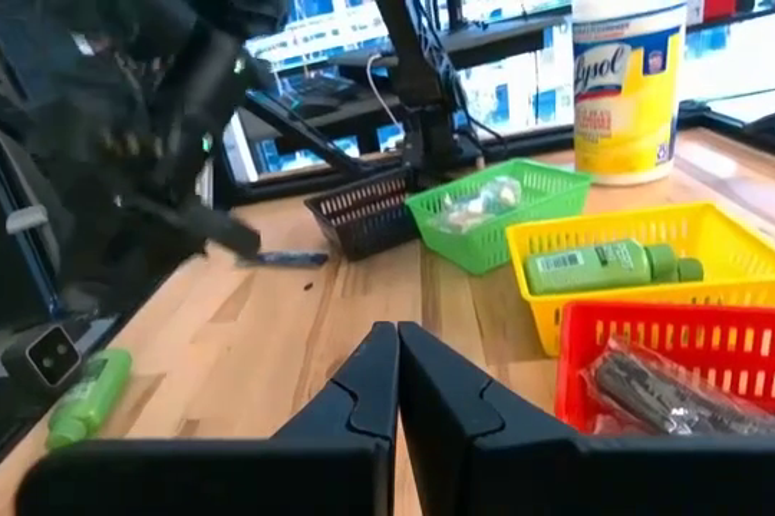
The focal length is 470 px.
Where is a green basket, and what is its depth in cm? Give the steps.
Position in the image: (487, 251)
Endpoints: (426, 243), (590, 181)
Size in pixels = √((590 - 426)² + (243 - 181)²) = 175 px
Physical size ≈ 16.5 cm
Distance = focal length × physical size / size in pixels = 470 × 16.5 / 175 = 44.3 cm
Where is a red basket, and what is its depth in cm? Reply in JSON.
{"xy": [739, 346], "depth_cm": 24.6}
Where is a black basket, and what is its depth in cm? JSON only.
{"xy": [363, 221], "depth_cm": 50.7}
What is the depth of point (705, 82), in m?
3.071
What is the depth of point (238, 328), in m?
0.449
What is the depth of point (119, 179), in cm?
26.9
